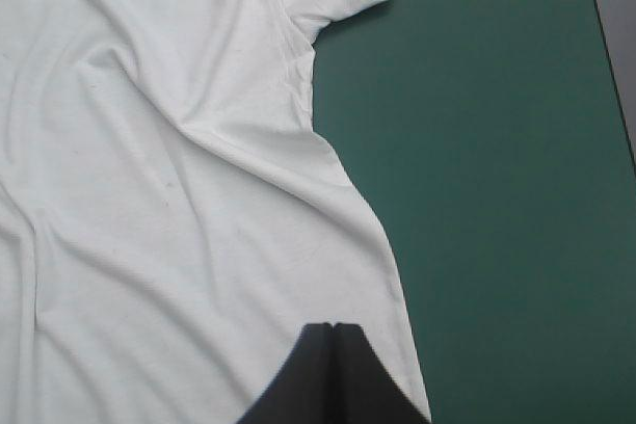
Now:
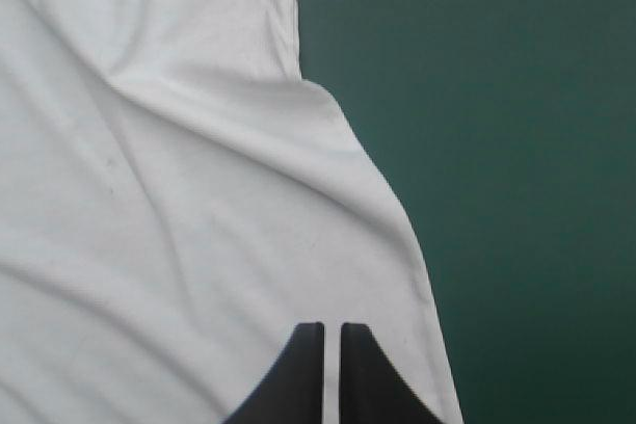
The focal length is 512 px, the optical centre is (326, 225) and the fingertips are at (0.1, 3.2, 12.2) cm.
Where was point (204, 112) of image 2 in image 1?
[242, 151]
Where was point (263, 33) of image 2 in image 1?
[288, 105]
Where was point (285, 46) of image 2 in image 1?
[302, 111]
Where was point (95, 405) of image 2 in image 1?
[128, 367]
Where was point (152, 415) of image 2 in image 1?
[173, 378]
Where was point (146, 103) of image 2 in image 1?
[202, 143]
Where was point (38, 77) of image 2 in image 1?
[127, 125]
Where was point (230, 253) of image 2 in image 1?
[249, 254]
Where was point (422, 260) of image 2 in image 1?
[395, 267]
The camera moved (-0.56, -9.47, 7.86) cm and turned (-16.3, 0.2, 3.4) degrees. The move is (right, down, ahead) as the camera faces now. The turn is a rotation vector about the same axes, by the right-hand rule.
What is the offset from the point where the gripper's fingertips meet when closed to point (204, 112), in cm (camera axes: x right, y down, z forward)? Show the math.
Same point in image 1: (242, 151)
Lens distortion: small
Corrected for the turn = (242, 151) rotated by (16.3, -0.2, -3.4) degrees = (224, -3)
Shift in y = -3 − 112 = -115 px
Pixels from centre = -3 − 225 = -228 px
Depth = (focal length × move down − pixels from centre × move ahead) / shift = (512 × (-9.47) − (-228) × 7.86) / (-115) = (-4848.64 − (-1792.08)) / (-115) = -3056.56 / (-115) = 26.6 cm
Right of the camera = (x − centre x) × depth / focal length = (204 − 326) × 26.6 / 512 = -6.3 cm
Down from the camera = (y − centre y) × depth / focal length = (112 − 225) × 26.6 / 512 = -5.9 cm
Offset = (right, down, depth) − fingertips = (-6.3, -5.9, 26.6) − (0.1, 3.2, 12.2) = (-6.4, -9.1, 14.4) cm
If I closed now, would that point be between the fingertips? no
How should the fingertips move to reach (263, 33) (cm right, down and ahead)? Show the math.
Same point in image 1: (288, 105)
Lens distortion: small
Corrected for the turn = (288, 105) rotated by (16.3, -0.2, -3.4) degrees = (269, -62)
Shift in y = -62 − 33 = -95 px
Pixels from centre = -62 − 225 = -287 px
Depth = (focal length × move down − pixels from centre × move ahead) / shift = (512 × (-9.47) − (-287) × 7.86) / (-95) = (-4848.64 − (-2255.82)) / (-95) = -2592.82 / (-95) = 27.3 cm
Right of the camera = (x − centre x) × depth / focal length = (263 − 326) × 27.3 / 512 = -3.4 cm
Down from the camera = (y − centre y) × depth / focal length = (33 − 225) × 27.3 / 512 = -10.2 cm
Offset = (right, down, depth) − fingertips = (-3.4, -10.2, 27.3) − (0.1, 3.2, 12.2) = (-3.5, -13.4, 15.1) cm
If I closed now, would that point be between the fingertips? no
